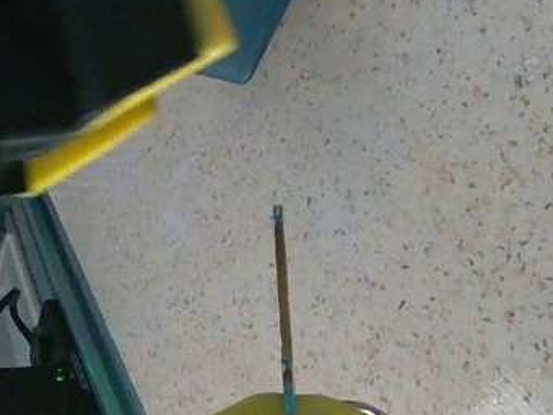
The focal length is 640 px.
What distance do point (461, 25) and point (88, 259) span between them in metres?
0.383

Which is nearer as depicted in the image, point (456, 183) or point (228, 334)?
point (456, 183)

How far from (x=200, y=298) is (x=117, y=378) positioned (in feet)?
0.421

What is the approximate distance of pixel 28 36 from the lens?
15.4 centimetres

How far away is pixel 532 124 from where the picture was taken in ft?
0.672

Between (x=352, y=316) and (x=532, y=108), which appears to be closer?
(x=532, y=108)

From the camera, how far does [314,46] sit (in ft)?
0.994

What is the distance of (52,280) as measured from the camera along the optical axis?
0.584 meters

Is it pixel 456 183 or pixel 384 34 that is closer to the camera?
pixel 456 183

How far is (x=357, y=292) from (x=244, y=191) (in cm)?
10.1

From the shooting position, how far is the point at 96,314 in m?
0.496

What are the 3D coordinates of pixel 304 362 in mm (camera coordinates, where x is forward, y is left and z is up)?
(288, -13, -69)

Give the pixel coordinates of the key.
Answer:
[283, 292]

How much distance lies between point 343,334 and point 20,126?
166 mm

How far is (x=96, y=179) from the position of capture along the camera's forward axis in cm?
52.7

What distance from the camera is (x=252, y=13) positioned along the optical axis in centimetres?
31.8

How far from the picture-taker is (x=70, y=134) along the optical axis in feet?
0.508

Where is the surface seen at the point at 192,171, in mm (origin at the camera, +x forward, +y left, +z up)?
(392, 51, 22)
